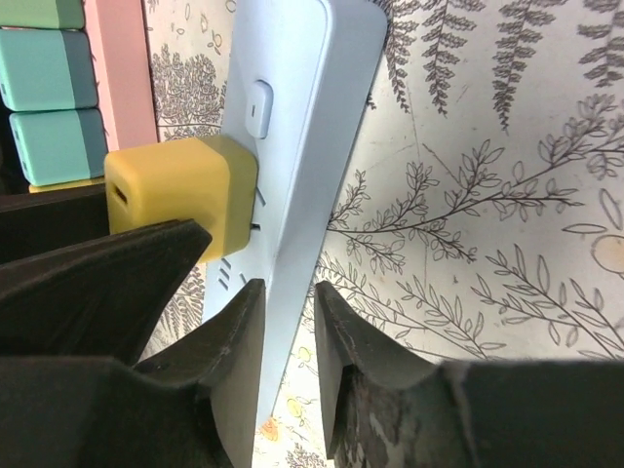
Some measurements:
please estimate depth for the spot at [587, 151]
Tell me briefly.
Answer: 9.9 centimetres.
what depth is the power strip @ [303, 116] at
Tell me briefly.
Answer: It's about 12.4 centimetres away.
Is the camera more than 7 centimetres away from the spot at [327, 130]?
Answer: Yes.
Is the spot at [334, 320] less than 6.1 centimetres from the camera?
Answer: No.
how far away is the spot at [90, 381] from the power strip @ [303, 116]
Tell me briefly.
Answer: About 10.4 centimetres apart.
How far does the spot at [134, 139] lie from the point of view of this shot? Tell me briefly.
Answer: About 25.0 centimetres.
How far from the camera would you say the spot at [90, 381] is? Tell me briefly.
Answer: It's about 3.2 centimetres away.
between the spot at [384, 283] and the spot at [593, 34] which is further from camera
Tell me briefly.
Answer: The spot at [384, 283] is further.
